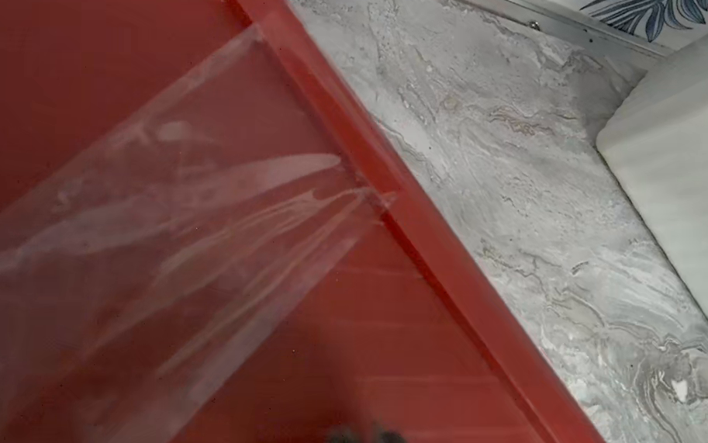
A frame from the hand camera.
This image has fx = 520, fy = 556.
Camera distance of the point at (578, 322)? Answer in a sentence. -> Its depth is about 43.6 cm.
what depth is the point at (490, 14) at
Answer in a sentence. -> The depth is 46.5 cm.
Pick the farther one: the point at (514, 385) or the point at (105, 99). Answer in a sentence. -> The point at (514, 385) is deeper.
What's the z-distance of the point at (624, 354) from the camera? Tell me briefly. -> About 45.3 cm.
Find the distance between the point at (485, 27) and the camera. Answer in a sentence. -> The depth is 45.9 cm.
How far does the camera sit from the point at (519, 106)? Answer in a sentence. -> I'd say 45.7 cm.
